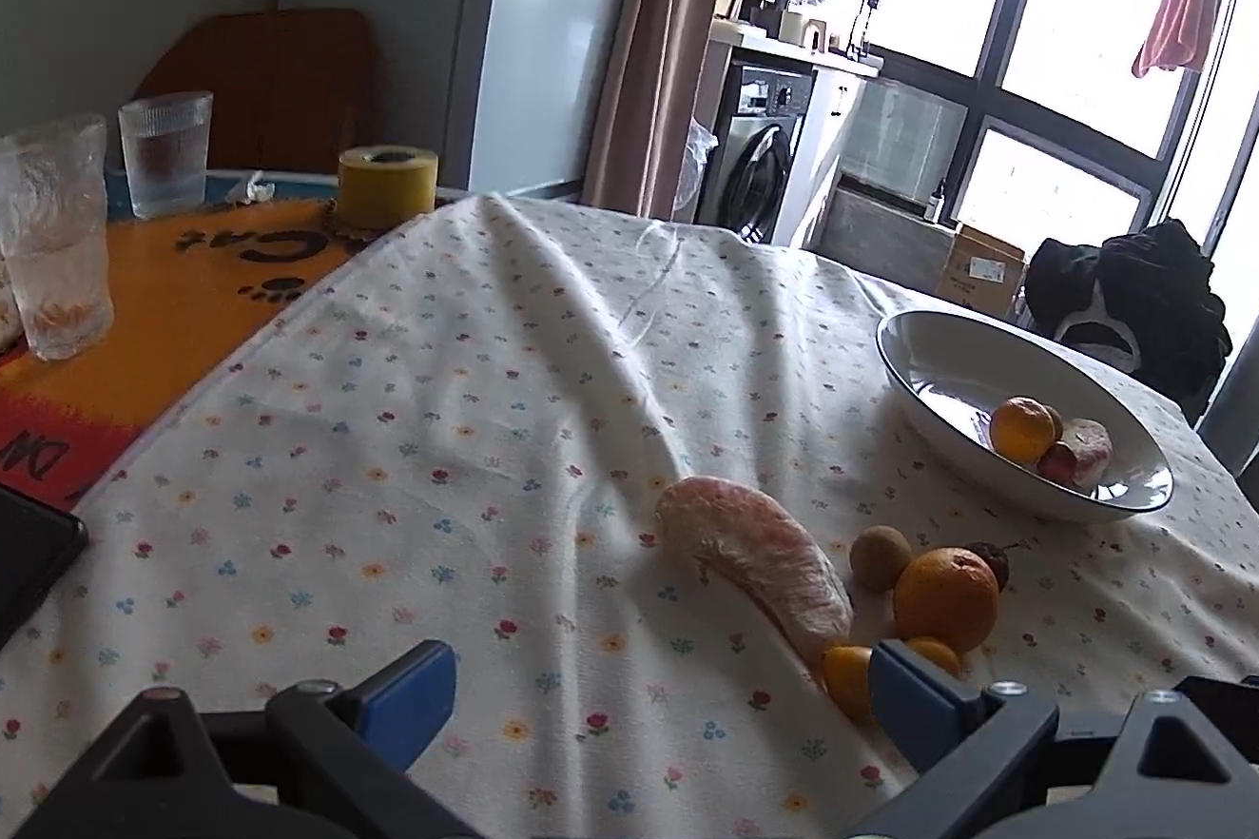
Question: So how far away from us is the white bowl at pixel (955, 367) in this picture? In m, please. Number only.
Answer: 0.441

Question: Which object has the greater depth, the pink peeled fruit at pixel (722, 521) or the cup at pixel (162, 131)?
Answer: cup

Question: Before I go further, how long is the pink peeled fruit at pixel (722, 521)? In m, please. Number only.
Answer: 0.086

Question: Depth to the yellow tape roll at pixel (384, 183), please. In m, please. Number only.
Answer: 0.463

